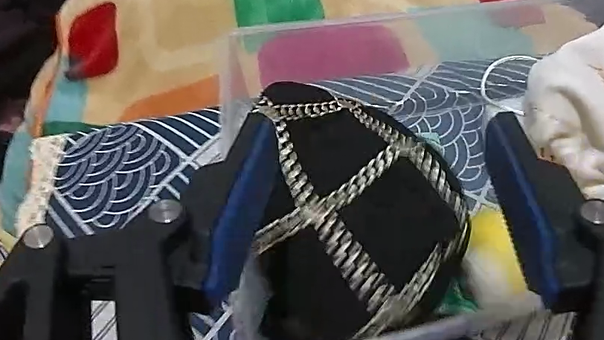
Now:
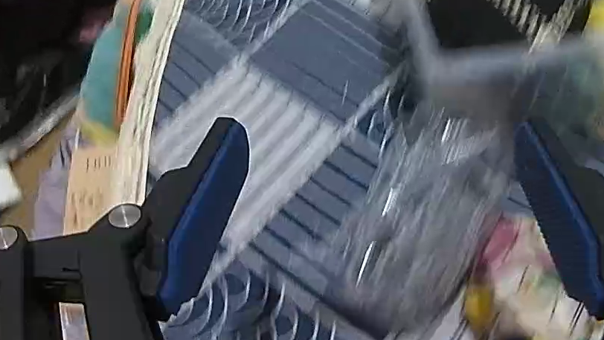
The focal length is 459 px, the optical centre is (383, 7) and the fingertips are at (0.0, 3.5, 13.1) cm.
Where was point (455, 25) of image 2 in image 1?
[289, 285]
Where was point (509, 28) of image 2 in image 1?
[349, 294]
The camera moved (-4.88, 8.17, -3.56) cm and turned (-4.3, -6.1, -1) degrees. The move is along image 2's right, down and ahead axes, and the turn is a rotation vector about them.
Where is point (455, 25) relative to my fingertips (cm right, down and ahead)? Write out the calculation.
In image 1: (289, 285)
Lens distortion: too large to triangulate
Depth by eye ≈ 18.2 cm
Right of the camera = (x - centre x) * depth / focal length = (455 - 383) * 18.2 / 459 = 2.9 cm
Down from the camera = (y - centre y) * depth / focal length = (25 - 7) * 18.2 / 459 = 0.7 cm
From the fingertips = (right, down, depth) - fingertips = (2.9, 0.7, 18.2) - (0.0, 3.5, 13.1) = (2.9, -2.8, 5.1) cm
Between the fingers? no
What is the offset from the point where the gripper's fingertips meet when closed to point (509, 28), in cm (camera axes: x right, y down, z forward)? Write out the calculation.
In image 1: (349, 294)
Lens distortion: too large to triangulate
Depth by eye ≈ 17.9 cm
Right of the camera = (x - centre x) * depth / focal length = (509 - 383) * 17.9 / 459 = 4.9 cm
Down from the camera = (y - centre y) * depth / focal length = (28 - 7) * 17.9 / 459 = 0.8 cm
From the fingertips = (right, down, depth) - fingertips = (4.9, 0.8, 17.9) - (0.0, 3.5, 13.1) = (4.9, -2.7, 4.8) cm
Between the fingers? no
